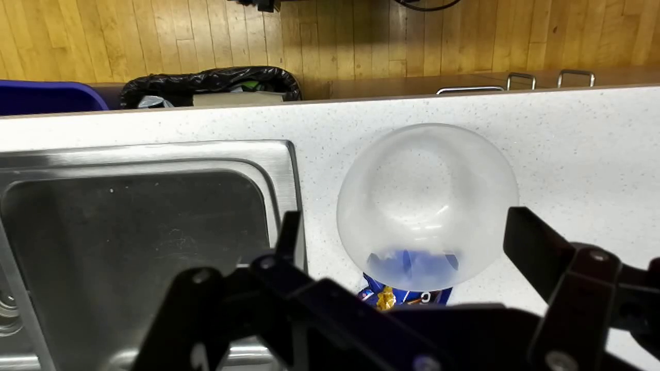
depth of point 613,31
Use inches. 49.8 inches
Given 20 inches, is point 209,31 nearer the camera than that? no
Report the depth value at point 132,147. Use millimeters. 442 millimeters
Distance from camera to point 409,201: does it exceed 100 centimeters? no
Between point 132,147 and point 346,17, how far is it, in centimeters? 95.0 centimeters
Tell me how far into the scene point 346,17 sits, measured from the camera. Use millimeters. 1206 millimeters
